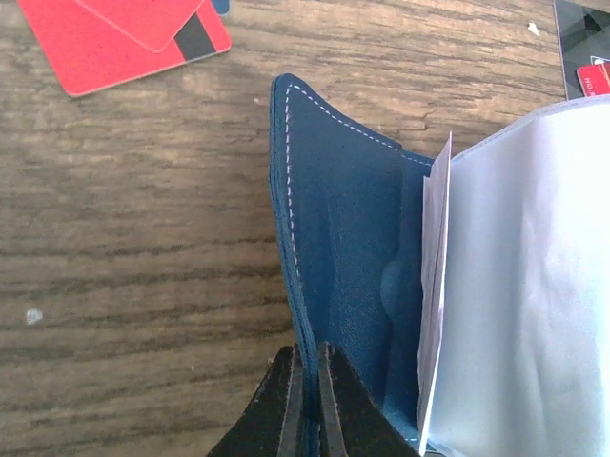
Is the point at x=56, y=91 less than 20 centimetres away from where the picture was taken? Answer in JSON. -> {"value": true}
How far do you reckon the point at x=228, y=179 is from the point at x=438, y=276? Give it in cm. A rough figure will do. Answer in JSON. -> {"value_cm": 7}
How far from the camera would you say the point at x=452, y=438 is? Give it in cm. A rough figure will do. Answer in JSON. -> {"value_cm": 11}
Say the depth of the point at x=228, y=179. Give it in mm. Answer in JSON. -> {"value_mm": 120}
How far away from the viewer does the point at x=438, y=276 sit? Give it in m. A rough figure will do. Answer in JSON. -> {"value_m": 0.11}
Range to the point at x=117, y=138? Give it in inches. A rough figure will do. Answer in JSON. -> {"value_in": 4}
